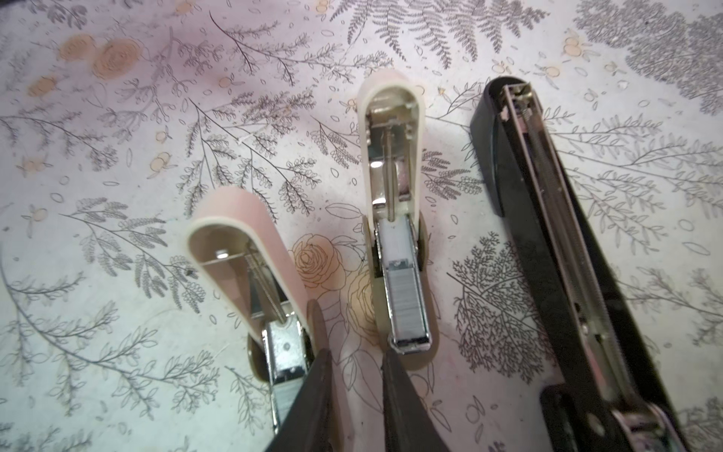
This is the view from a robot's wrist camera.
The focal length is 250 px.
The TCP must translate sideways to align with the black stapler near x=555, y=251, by 83 millimeters right.
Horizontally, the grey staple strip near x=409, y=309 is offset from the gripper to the right.
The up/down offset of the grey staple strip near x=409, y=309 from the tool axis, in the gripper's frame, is 7 millimeters up.
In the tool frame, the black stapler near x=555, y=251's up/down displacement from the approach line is 30 millimeters up.
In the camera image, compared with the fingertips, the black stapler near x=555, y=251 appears higher.
